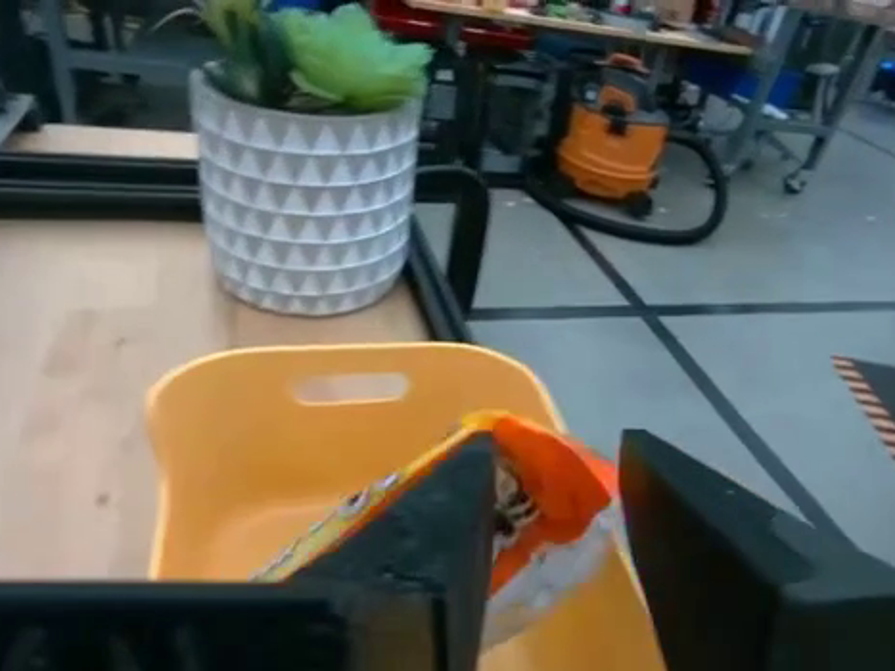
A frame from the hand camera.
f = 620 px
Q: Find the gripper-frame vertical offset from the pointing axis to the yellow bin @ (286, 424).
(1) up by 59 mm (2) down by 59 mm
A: 2
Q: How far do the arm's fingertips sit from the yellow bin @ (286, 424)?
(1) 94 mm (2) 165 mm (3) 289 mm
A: 2
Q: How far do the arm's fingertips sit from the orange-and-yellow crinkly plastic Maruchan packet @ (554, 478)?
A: 5 mm
